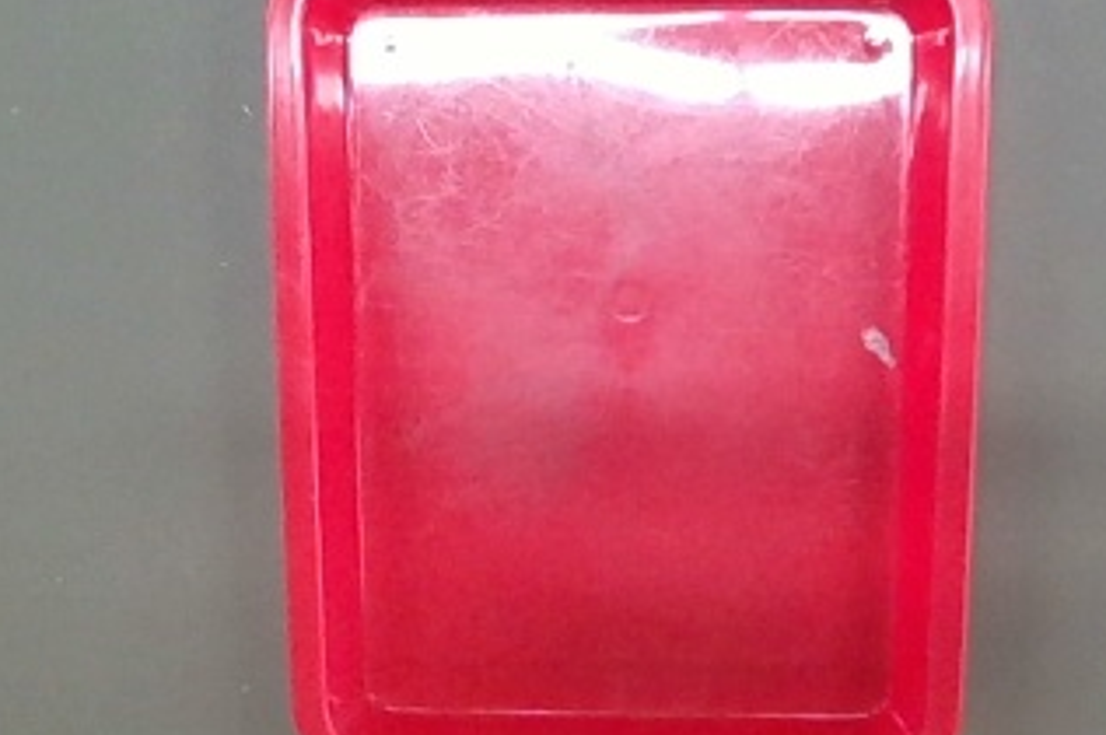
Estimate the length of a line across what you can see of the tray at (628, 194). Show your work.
True span: about 26.1 cm
Opposite edges: (281, 362), (974, 362)
Span in pixels = 974 - 281 = 693 px
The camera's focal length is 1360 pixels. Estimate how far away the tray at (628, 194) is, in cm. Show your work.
Distance = focal length * true span / span in pixels = 1360 * 26.1 / 693 = 51.2 cm
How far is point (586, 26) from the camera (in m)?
0.518
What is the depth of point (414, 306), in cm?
53.8
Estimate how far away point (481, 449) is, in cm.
54.6
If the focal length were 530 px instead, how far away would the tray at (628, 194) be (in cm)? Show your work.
Distance = focal length * true span / span in pixels = 530 * 26.1 / 693 = 20.0 cm
